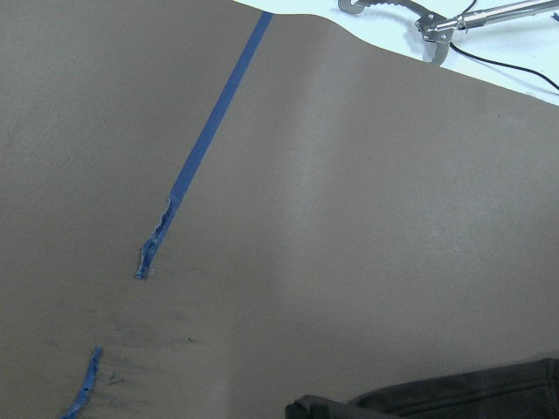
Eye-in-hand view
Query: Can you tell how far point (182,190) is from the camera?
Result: approximately 11.1 in
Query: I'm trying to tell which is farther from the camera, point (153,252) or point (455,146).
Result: point (455,146)
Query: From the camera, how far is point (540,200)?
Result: approximately 12.1 in
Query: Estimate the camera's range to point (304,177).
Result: approximately 11.7 in
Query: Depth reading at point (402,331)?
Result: approximately 10.1 in
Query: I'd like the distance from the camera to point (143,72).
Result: approximately 12.7 in
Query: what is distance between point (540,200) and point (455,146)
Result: approximately 2.9 in
